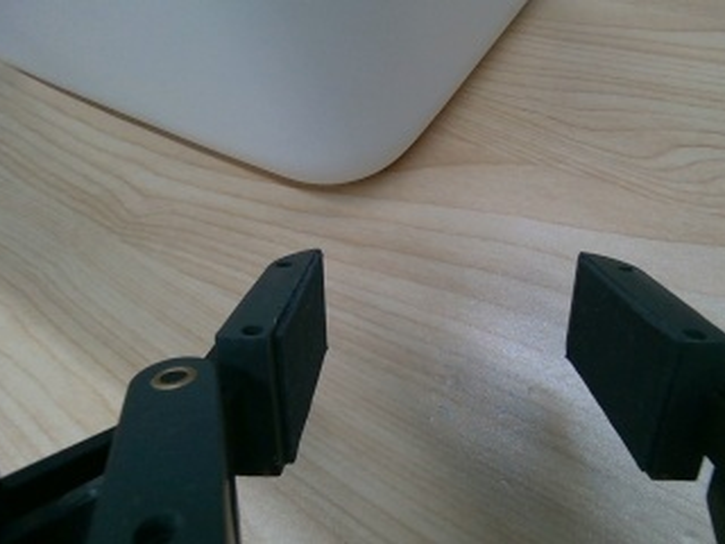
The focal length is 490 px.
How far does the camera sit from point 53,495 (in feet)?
0.218

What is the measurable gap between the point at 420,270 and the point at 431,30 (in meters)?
0.069

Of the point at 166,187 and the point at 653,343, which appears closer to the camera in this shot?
the point at 653,343

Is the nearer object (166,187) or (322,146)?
(322,146)

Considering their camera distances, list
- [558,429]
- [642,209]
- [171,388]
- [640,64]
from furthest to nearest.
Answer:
[640,64], [642,209], [558,429], [171,388]

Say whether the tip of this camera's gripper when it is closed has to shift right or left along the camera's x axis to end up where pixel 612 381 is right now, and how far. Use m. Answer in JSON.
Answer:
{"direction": "right", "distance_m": 0.025}

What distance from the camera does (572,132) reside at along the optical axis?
162 mm

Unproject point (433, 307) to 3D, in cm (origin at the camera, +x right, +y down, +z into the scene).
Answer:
(2.1, 1.0, 13.9)

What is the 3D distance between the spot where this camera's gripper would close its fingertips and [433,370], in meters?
0.027

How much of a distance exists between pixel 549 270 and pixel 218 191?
0.384ft

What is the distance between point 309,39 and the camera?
0.119 m

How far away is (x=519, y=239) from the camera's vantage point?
0.473 ft

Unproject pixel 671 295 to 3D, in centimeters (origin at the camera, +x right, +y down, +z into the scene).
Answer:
(5.2, 0.4, 7.8)

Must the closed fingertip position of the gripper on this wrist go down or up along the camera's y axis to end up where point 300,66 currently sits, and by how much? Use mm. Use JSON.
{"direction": "up", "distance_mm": 58}

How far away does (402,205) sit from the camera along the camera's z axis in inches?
6.31

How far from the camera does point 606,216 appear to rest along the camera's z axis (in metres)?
0.142

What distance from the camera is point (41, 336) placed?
0.164 metres

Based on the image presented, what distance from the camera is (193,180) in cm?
18.7

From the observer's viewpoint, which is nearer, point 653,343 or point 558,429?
point 653,343

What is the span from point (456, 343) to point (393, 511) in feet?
0.146

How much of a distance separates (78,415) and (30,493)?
91 mm

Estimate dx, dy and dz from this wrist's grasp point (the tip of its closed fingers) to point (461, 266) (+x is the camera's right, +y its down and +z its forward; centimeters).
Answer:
(1.0, -0.8, 3.3)

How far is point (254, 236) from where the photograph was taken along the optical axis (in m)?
0.167

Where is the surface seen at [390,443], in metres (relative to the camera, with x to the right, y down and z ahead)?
(0.007, 0.042, 0.122)

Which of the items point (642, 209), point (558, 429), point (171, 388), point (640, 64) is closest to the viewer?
point (171, 388)

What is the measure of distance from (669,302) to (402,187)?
0.101 m

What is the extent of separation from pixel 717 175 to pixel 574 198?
0.044m
